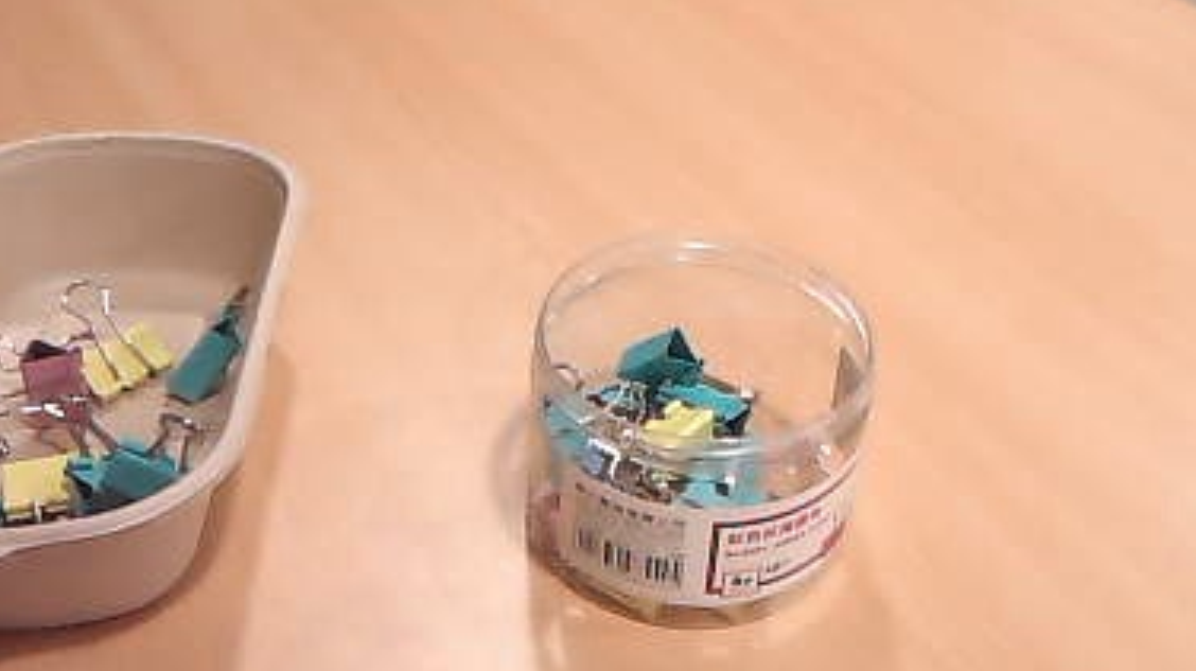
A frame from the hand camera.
The jar at [701, 364] appears at a camera distance of 45.7 centimetres.
The jar at [701, 364] has a width of 9.1 centimetres.
